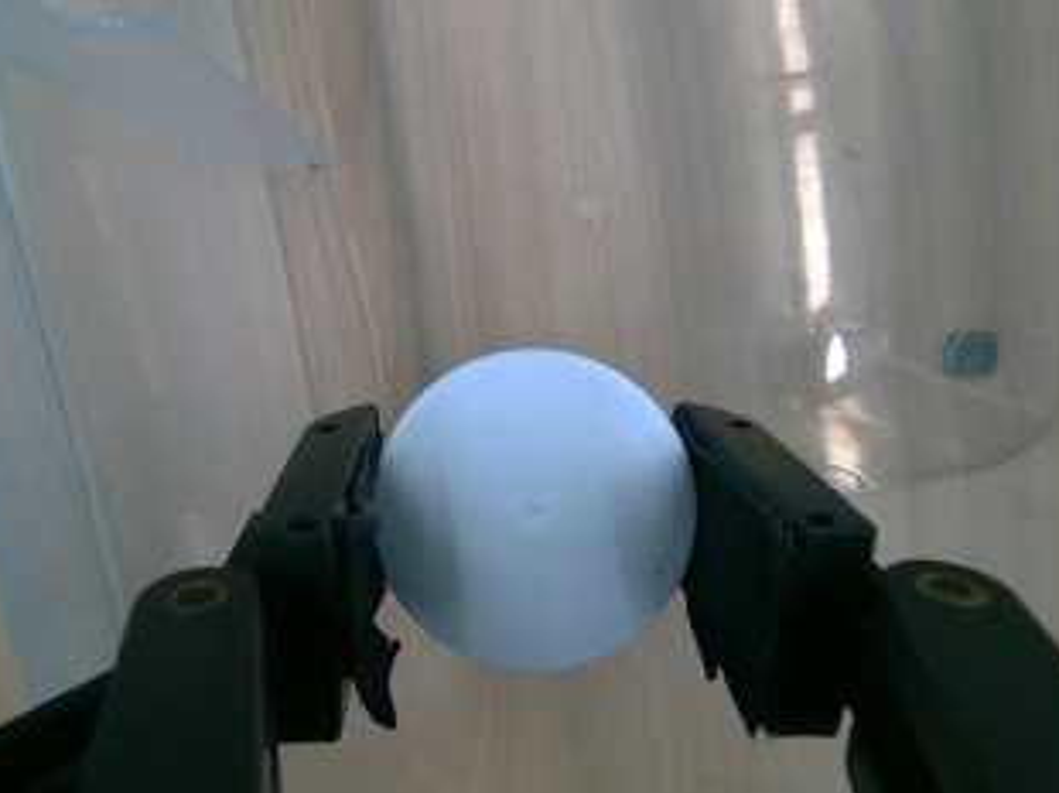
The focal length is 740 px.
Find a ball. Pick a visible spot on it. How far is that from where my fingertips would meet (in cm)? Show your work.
Where the fingertips would meet: pixel (521, 467), depth ≈ 11.2 cm
Ball: pixel (534, 528), depth ≈ 9.0 cm
Ahead = object depth − fingertip depth = 9.0 − 11.2 = -2.2 cm
Right of the fingertips ≈ 0.0 cm
Down from the fingertips ≈ 0.6 cm
Total distance = √(ahead² + right² + down²) = √((-2.2)² + 0.0² + 0.6²) = 2.3 cm
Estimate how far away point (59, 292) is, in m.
0.165
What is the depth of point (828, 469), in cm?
17.0
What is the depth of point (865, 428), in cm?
16.8
